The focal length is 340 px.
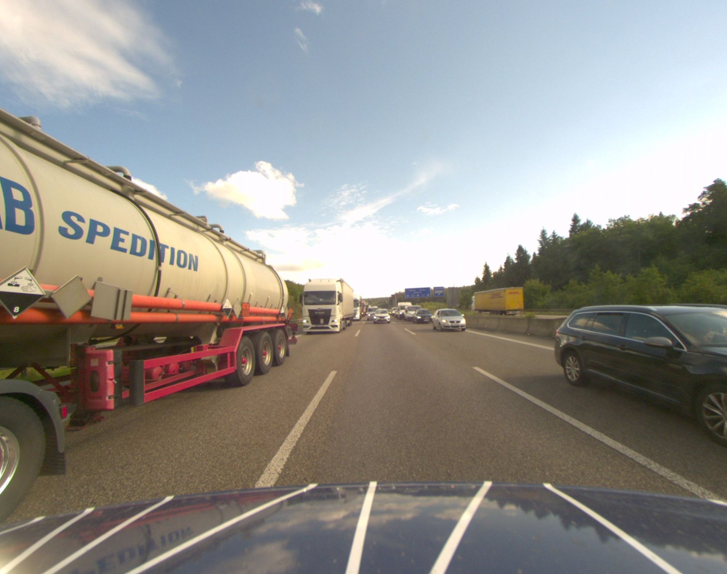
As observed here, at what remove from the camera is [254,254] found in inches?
431

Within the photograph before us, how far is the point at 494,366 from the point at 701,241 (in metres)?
87.0

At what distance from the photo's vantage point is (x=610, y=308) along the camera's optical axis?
4091cm

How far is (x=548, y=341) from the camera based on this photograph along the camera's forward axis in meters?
14.3

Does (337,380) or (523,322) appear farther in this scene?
(523,322)

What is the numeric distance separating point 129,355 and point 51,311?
171 inches

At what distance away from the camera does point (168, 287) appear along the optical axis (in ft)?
16.7

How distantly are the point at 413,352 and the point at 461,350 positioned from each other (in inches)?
73.7

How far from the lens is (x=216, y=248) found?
26.0ft

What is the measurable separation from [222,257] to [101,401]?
164 inches

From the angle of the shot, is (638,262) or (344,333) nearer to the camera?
(344,333)

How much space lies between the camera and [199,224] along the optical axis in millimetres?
6924

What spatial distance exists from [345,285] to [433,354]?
15292mm

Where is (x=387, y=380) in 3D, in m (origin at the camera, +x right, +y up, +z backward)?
(0.58, -2.20, -7.70)

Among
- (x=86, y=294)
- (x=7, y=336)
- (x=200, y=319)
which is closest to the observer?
(x=7, y=336)

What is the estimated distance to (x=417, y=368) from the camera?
9.01 m

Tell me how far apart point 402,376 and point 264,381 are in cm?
337

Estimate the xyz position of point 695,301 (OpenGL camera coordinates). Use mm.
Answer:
(30742, -1368, -30337)

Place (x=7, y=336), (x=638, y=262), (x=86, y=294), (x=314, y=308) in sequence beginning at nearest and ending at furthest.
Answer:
(x=7, y=336)
(x=86, y=294)
(x=314, y=308)
(x=638, y=262)

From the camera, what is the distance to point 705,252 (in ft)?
210

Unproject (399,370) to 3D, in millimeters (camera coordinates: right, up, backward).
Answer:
(971, -2274, -8997)

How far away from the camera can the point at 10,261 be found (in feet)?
9.73

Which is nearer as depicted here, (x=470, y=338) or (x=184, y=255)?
(x=184, y=255)
